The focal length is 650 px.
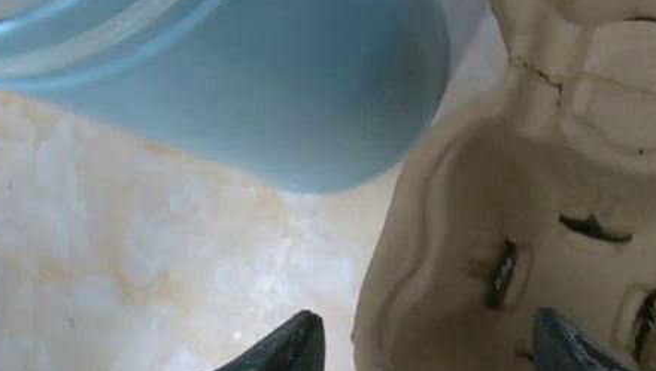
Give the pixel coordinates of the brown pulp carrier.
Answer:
[619,251]

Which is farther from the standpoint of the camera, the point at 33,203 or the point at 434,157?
the point at 33,203

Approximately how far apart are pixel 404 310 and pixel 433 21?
105 millimetres

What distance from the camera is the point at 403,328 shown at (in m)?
0.164

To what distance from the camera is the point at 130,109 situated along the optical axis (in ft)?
0.494

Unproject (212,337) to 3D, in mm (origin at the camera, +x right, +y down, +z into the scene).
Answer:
(-45, 61, 264)

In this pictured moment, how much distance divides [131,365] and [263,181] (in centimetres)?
9.7

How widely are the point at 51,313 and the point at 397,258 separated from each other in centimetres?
18.8

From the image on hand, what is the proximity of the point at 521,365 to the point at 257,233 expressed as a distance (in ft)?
0.414

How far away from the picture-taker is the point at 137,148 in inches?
11.38

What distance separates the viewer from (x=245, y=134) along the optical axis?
17.9 centimetres

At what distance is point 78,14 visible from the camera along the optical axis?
0.113 m

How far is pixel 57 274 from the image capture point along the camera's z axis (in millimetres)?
293

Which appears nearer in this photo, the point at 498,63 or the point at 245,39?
the point at 245,39

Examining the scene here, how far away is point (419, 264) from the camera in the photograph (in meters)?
0.162

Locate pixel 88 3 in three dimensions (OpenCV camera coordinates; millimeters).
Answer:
(-37, -28, 112)

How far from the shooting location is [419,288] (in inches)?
6.43

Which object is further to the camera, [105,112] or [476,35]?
[476,35]
